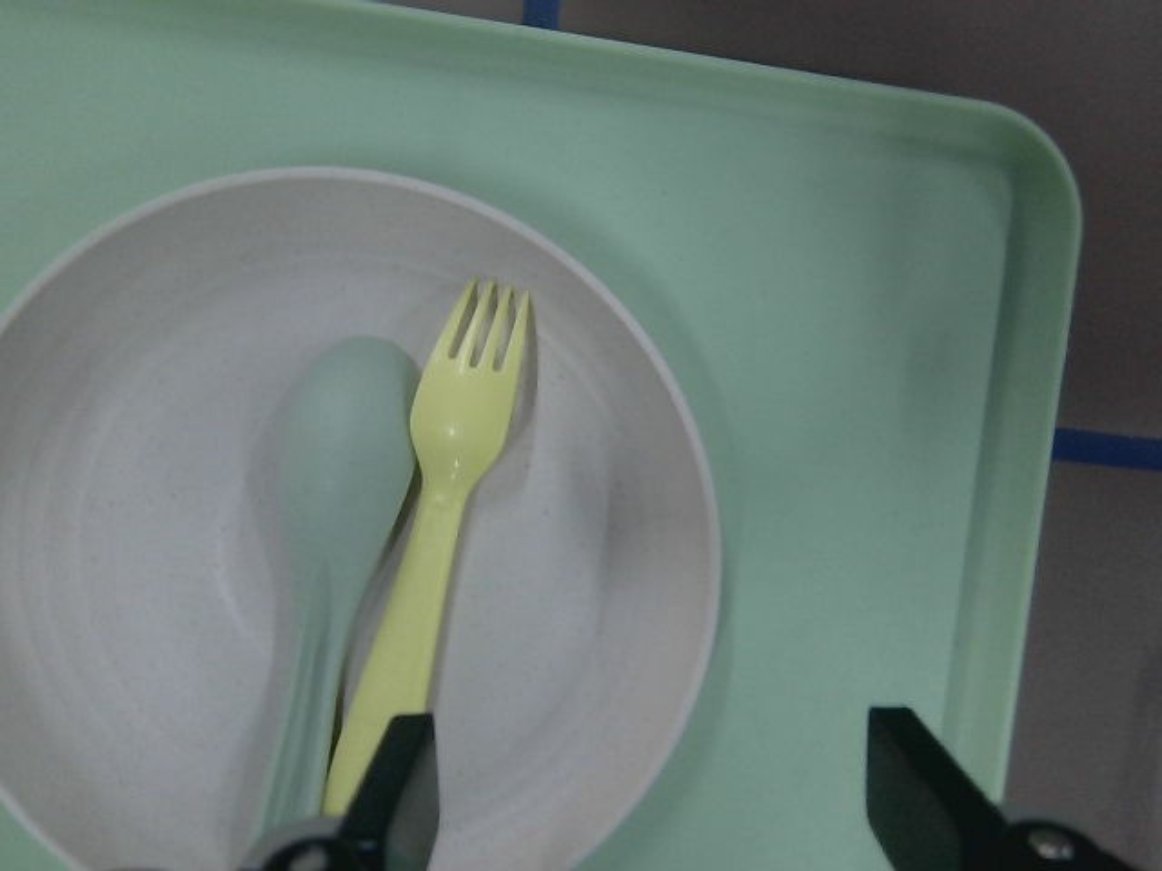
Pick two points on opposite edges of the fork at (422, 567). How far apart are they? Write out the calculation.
Physical size ≈ 13.1 cm
Opposite edges: (379, 742), (493, 283)
Size in the image = √((493 − 379)² + (742 − 283)²) = 473 px
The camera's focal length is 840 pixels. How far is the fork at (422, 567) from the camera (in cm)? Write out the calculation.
Distance from the camera = focal length × physical size ÷ size in the image = 840 × 13.1 ÷ 473 = 23.3 cm
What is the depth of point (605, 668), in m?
0.248
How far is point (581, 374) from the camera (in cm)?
23.4
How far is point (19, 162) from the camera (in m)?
0.229
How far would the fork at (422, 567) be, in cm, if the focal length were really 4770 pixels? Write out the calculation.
Distance from the camera = focal length × physical size ÷ size in the image = 4770 × 13.1 ÷ 473 = 132.1 cm
